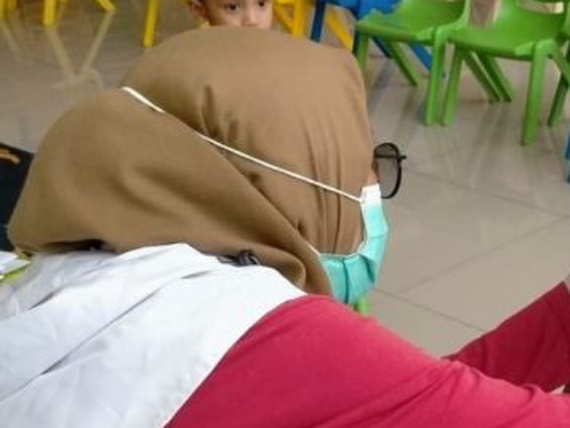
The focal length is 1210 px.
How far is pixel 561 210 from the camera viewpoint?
4037 mm

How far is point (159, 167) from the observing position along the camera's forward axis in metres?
1.19

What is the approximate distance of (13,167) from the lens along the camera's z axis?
2.55m

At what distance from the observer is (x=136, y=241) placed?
1.18 meters

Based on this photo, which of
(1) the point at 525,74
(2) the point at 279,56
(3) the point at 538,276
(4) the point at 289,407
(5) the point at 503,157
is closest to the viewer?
(4) the point at 289,407

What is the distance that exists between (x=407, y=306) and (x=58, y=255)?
2.29 meters

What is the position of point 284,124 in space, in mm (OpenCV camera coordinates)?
(-1, -93, 1257)

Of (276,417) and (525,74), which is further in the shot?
(525,74)

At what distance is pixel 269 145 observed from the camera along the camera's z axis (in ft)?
4.10

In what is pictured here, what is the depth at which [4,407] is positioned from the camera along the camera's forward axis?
114 cm

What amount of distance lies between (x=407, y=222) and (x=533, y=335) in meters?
2.54

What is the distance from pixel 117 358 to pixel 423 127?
4.05 m

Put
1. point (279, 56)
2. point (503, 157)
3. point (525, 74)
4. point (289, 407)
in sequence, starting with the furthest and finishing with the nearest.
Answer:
point (525, 74) → point (503, 157) → point (279, 56) → point (289, 407)

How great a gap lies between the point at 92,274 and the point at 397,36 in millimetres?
4023

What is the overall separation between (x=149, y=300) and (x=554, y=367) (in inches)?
24.5

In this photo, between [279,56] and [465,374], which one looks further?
[279,56]

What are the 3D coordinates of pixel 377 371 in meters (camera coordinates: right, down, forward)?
(0.08, 0.13, 1.04)

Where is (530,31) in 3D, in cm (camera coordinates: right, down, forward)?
(98, -73, 480)

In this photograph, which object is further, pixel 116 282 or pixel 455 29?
pixel 455 29

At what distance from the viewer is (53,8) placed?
745 cm

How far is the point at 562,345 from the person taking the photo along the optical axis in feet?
4.95

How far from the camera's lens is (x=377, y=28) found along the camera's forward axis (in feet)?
16.8

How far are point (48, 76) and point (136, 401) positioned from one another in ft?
17.5
